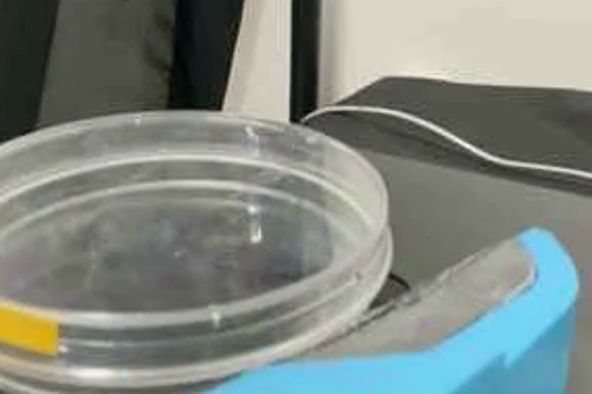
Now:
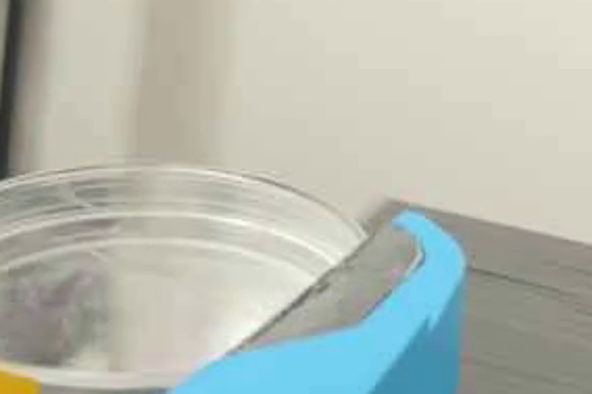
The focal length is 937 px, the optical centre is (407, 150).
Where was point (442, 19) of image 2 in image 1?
out of view
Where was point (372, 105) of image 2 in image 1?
out of view
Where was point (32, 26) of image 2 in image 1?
out of view
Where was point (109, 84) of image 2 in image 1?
out of view
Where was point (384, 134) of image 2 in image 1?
out of view
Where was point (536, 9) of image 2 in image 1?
out of view
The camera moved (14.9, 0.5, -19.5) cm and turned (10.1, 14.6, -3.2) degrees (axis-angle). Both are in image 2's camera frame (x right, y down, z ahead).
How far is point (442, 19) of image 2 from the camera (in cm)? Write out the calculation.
Match in image 1: out of view, so can't triangulate
Depth by eye ≈ 107.2 cm
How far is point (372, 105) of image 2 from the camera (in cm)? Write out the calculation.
Match in image 1: out of view, so can't triangulate
Depth by eye ≈ 109.7 cm
